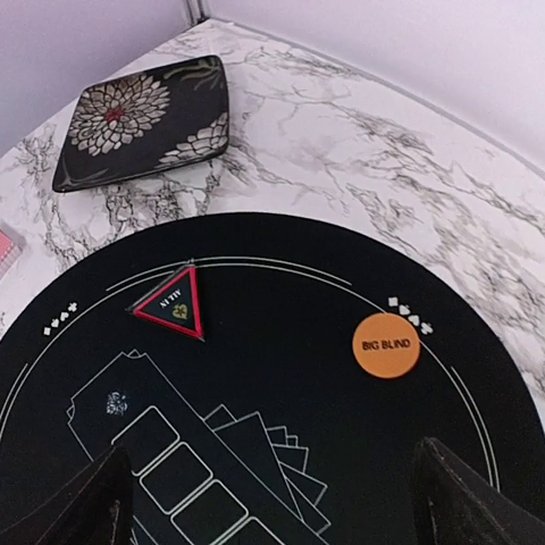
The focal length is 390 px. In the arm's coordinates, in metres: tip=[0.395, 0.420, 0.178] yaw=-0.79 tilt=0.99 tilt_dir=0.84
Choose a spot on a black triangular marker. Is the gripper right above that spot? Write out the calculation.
Black triangular marker: pixel (169, 305)
Spot straight below the gripper: (295, 473)
Gap right in the image ≈ -0.093 m
Gap up in the image ≈ 0.125 m
Image right, in the arm's axes = (cos(yaw), sin(yaw)) = (cos(-0.79), sin(-0.79)) = (0.704, -0.710)
Image up, in the arm's axes = (-sin(yaw), cos(yaw)) = (0.710, 0.704)
Move = gap right × image right + gap up × image up = -0.093 × (0.704, -0.710) + 0.125 × (0.710, 0.704) = (0.023, 0.154) m
Goal = tip + move = (0.395, 0.420) + (0.023, 0.154) = (0.418, 0.574) m
Length of the move = √(0.023² + 0.154²) = 0.156 m
Lined up (within 0.02 m)? 0.156 ≥ 0.02, so no
